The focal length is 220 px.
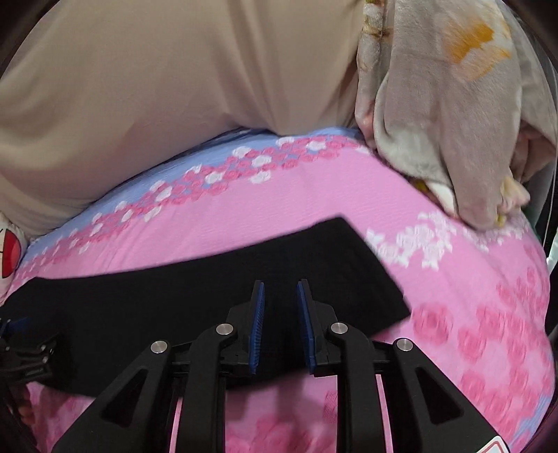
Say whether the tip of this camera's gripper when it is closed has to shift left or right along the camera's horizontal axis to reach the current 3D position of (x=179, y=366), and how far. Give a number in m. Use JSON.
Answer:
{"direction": "left", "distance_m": 0.037}

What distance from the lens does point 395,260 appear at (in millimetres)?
189

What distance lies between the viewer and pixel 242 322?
0.280 feet

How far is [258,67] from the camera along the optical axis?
1.012 ft

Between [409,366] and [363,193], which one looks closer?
[409,366]

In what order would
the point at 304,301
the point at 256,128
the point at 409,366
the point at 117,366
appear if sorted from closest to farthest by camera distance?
the point at 409,366
the point at 304,301
the point at 117,366
the point at 256,128

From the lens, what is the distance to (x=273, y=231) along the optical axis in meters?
0.245

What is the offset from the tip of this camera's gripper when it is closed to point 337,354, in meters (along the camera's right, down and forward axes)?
(0.020, 0.006, -0.062)

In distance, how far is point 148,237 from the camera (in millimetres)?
282

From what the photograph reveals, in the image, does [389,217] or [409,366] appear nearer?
[409,366]

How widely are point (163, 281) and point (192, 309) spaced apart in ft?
0.185

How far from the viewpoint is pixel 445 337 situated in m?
0.121

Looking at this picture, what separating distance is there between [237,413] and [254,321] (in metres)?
0.099

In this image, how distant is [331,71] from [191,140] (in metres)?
0.328

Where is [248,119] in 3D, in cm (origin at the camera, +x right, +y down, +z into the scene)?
(-6.6, -24.4, 40.8)

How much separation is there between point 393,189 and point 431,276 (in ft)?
0.477

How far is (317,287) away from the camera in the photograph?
0.167 metres

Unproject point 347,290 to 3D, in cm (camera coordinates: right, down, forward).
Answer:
(5.2, 4.3, 15.7)

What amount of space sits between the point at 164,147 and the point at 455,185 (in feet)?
1.815

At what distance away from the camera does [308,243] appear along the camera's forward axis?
0.665ft

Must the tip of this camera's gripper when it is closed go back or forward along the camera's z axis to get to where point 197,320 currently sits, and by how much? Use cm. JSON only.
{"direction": "forward", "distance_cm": 3.9}

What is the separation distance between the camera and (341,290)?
6.26 inches

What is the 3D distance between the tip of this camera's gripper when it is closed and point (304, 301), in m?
0.035

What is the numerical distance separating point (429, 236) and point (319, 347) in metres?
0.201

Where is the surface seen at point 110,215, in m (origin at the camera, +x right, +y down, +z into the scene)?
(-0.382, -0.044, 0.376)

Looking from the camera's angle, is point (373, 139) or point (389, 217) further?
point (373, 139)

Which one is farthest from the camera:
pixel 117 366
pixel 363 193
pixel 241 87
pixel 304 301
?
pixel 241 87
